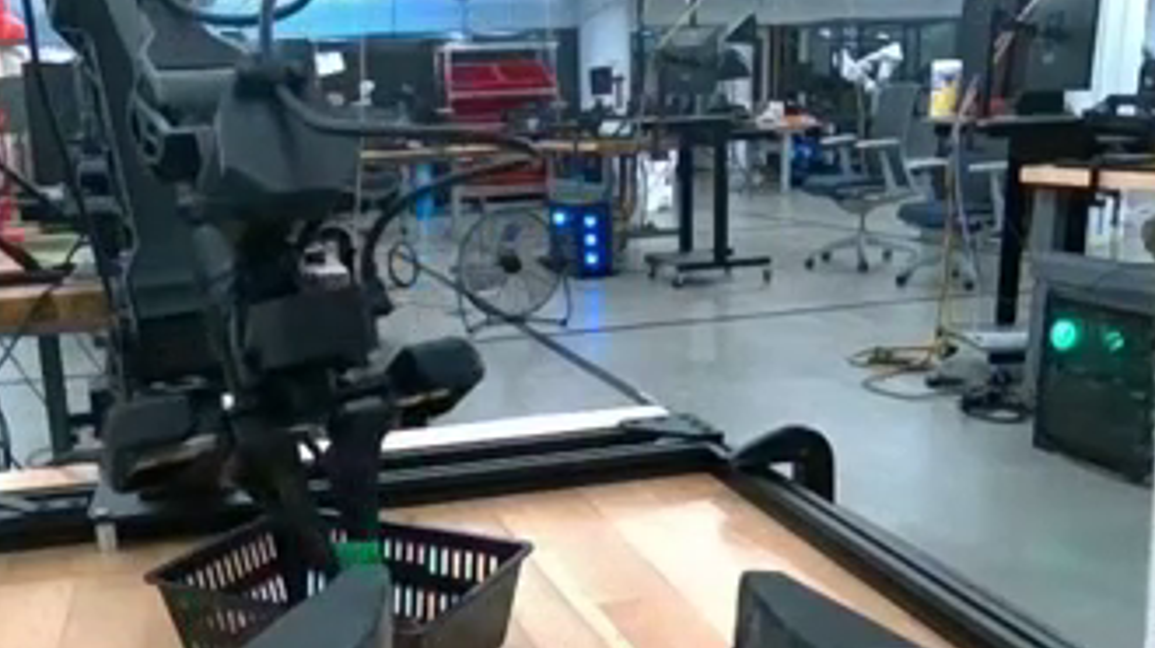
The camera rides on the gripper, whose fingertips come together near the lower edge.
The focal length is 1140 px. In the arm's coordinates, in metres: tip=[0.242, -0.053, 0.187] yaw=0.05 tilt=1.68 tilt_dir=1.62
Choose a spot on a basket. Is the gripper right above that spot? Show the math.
Basket: pixel (453, 621)
Spot straight below the gripper: below the image
Error right in the image ≈ -0.029 m
Error up in the image ≈ 0.370 m
Image right, in the arm's axes = (cos(yaw), sin(yaw)) = (cos(0.05), sin(0.05)) = (0.999, 0.050)
Image up, in the arm's axes = (-sin(yaw), cos(yaw)) = (-0.050, 0.999)
Move = error right × image right + error up × image up = -0.029 × (0.999, 0.050) + 0.370 × (-0.050, 0.999) = (-0.047, 0.368) m
New position = tip + move = (0.242, -0.053) + (-0.047, 0.368) = (0.195, 0.315) m
Distance to move = √((-0.047)² + 0.368²) = 0.371 m
Lined up (within 0.02 m)? 0.371 ≥ 0.02, so no
